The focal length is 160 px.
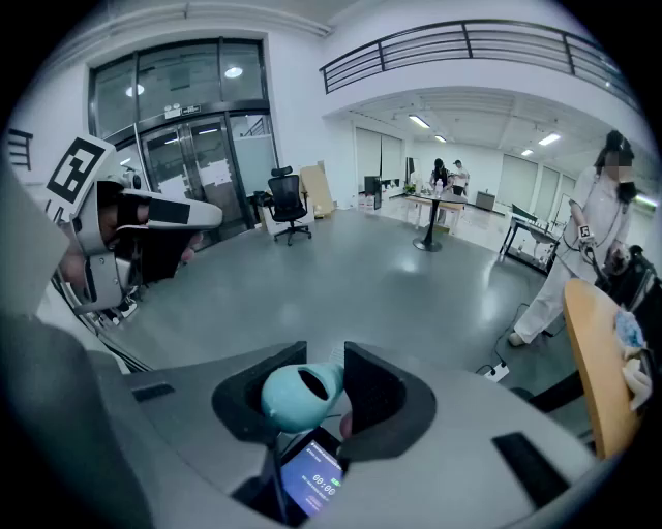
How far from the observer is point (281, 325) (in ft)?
3.582

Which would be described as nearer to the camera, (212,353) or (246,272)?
(212,353)

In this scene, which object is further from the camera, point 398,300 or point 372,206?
point 372,206

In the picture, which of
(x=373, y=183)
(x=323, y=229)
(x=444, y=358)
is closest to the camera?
(x=444, y=358)

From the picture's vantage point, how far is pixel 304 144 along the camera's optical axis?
2.736m

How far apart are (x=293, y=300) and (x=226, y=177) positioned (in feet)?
9.101

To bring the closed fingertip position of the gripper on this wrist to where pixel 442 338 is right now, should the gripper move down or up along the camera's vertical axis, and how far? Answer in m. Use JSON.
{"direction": "down", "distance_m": 0.447}

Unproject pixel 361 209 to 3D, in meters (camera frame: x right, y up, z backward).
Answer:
(0.887, 1.602, -4.273)

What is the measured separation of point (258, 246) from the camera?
2344mm

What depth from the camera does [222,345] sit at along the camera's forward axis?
0.937 m

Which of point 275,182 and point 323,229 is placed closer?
point 275,182

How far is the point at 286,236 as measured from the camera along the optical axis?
2.617 meters

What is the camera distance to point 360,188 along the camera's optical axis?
4.488 metres

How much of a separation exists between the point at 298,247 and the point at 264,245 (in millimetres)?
622

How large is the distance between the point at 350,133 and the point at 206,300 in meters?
4.601

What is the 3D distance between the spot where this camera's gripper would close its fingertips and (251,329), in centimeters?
121.1

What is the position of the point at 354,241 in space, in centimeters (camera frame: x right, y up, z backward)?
(34.5, 34.7, -222.8)

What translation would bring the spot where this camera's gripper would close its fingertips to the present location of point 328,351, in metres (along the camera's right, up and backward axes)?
(-0.006, -0.491, -0.798)

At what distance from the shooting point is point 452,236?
2.213 meters

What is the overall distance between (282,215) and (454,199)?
7.194 ft

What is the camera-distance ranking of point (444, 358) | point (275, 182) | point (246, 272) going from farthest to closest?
point (275, 182) > point (246, 272) > point (444, 358)

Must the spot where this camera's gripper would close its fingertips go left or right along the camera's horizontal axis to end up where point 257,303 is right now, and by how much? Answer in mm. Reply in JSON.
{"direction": "left", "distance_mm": 651}

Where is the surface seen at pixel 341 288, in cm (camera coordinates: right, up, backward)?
(10.3, -21.4, -139.5)

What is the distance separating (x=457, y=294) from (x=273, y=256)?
2.128 m

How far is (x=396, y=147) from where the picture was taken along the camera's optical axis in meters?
4.881

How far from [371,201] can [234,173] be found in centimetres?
342.7

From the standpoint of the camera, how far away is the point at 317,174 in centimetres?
310.6
